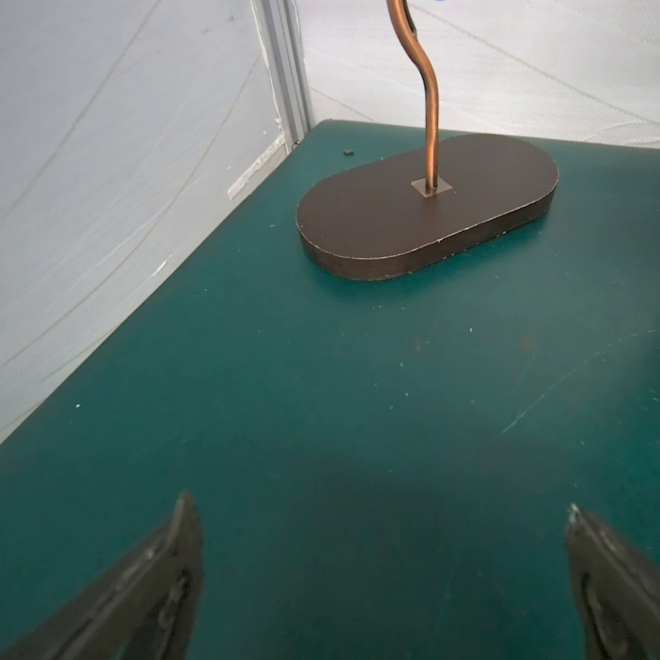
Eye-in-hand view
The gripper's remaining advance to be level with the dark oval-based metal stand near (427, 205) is 22 centimetres.
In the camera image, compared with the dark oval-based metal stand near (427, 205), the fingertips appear lower.
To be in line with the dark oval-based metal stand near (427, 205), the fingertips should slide 3 centimetres to the right.
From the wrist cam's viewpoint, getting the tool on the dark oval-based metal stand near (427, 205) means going up.
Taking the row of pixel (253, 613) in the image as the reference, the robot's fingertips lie above it.
